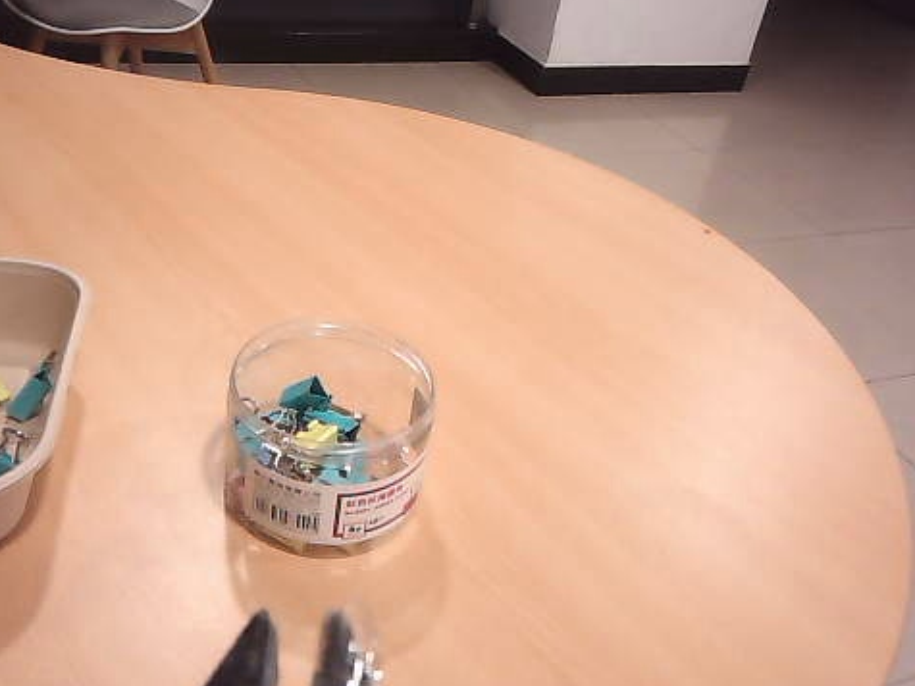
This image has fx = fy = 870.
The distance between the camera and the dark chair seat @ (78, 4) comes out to 2.15m.
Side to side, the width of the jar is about 0.09m.
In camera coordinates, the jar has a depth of 0.46m.
